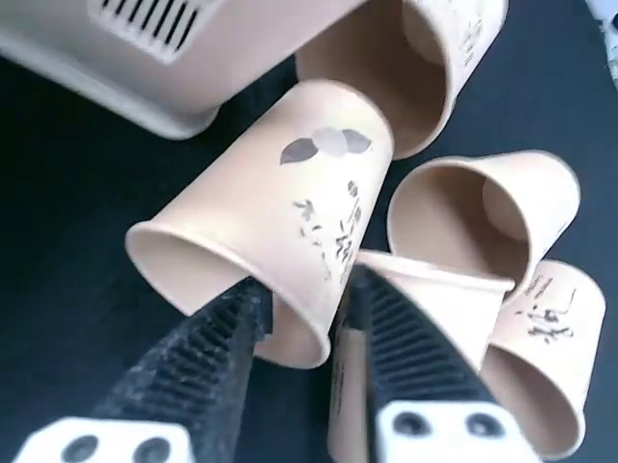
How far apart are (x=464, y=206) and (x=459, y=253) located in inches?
1.12

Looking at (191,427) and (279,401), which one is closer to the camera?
(191,427)

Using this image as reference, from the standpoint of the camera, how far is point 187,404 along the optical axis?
8.6 cm

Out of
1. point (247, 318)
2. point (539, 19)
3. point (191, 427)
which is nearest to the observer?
point (191, 427)

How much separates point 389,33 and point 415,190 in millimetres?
83

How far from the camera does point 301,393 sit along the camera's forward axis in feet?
0.648

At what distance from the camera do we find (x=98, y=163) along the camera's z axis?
0.521ft

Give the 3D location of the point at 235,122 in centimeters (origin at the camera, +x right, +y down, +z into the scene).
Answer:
(-2.9, -4.4, 18.7)

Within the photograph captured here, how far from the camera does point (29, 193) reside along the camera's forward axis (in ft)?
0.484

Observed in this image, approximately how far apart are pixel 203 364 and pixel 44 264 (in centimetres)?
8.6

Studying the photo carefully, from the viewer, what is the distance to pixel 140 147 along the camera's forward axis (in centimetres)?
16.6

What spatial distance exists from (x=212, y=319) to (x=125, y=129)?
0.302 ft

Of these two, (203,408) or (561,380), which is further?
(561,380)

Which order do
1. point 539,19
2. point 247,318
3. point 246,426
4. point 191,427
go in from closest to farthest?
point 191,427 → point 247,318 → point 246,426 → point 539,19

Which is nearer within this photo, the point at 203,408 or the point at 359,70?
the point at 203,408

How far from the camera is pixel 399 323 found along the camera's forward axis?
0.347ft

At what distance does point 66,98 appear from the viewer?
0.154 meters

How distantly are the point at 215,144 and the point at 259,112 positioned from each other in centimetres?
2.6

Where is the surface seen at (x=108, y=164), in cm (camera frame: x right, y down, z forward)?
(-7.1, -2.2, 16.0)

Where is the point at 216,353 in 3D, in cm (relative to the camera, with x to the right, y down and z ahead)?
(-1.9, 2.9, 9.9)

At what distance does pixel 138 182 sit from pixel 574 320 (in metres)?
0.211

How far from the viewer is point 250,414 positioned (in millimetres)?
185

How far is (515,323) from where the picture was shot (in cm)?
20.8
